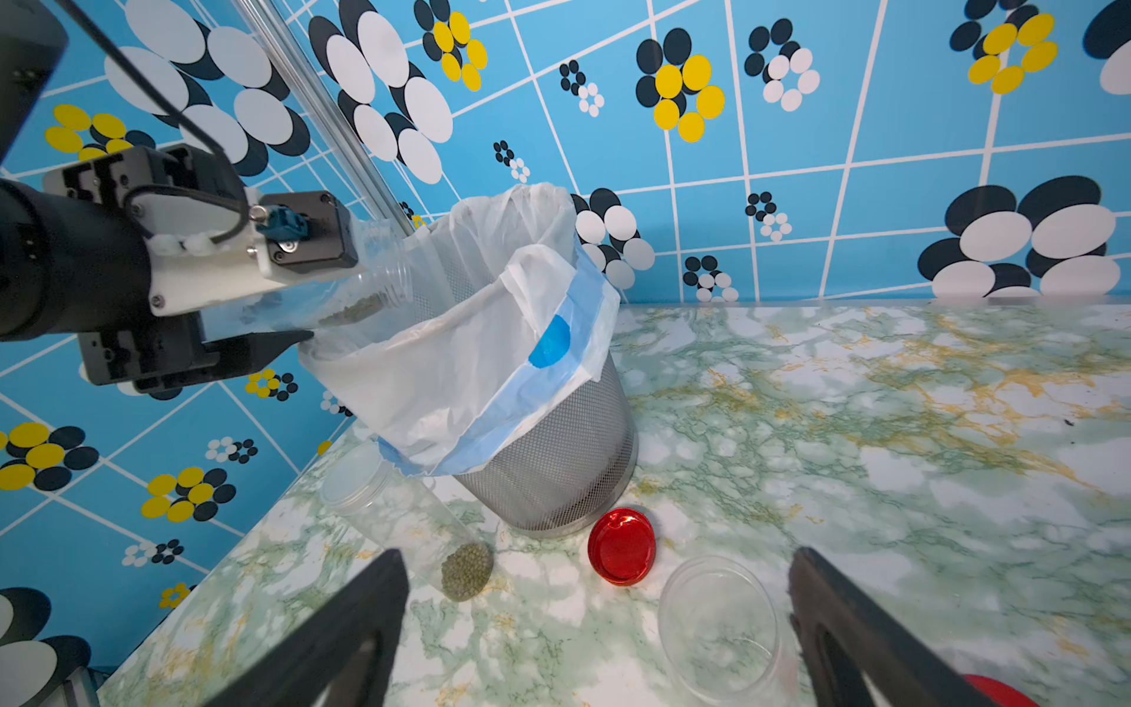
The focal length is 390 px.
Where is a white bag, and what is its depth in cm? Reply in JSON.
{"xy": [449, 372], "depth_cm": 25.1}
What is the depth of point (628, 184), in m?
0.58
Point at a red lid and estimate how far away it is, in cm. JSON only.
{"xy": [622, 538], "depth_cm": 38.2}
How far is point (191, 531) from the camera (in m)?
0.59
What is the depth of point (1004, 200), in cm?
40.4
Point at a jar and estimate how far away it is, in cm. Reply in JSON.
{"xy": [383, 502], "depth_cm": 31.4}
